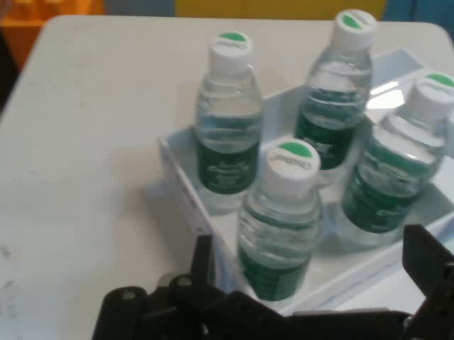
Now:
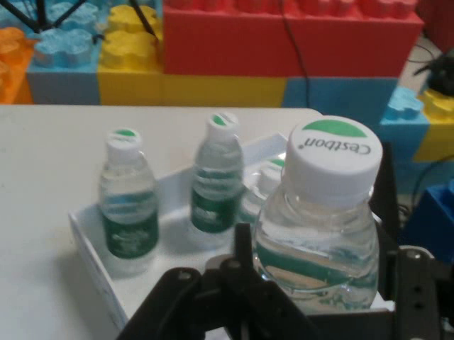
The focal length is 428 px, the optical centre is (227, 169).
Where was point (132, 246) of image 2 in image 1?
[230, 180]
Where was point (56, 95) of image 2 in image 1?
[128, 10]
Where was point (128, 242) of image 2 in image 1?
[227, 175]
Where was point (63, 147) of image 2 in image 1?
[143, 64]
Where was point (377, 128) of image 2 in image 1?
out of view
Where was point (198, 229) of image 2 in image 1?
hidden
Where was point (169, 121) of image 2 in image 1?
[259, 36]
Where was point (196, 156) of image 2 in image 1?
[309, 73]
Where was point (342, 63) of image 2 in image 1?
out of view
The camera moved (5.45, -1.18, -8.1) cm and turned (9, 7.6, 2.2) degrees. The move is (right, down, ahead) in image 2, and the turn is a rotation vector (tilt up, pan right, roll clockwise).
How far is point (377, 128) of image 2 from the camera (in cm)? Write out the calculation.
Match in image 1: out of view, so can't triangulate
Depth ~ 122.8 cm
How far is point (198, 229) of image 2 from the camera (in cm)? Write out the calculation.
Match in image 1: hidden, so can't triangulate
Depth ~ 52.5 cm
